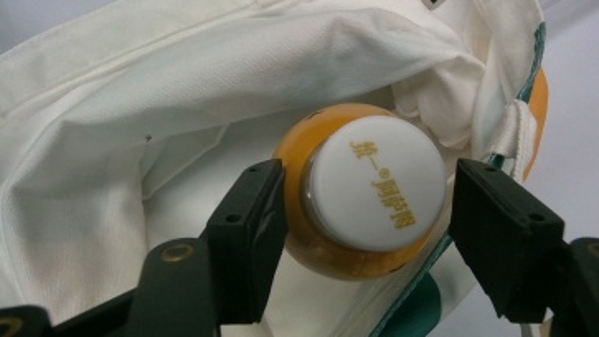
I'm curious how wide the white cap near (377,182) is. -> Approx. 2.7 cm.
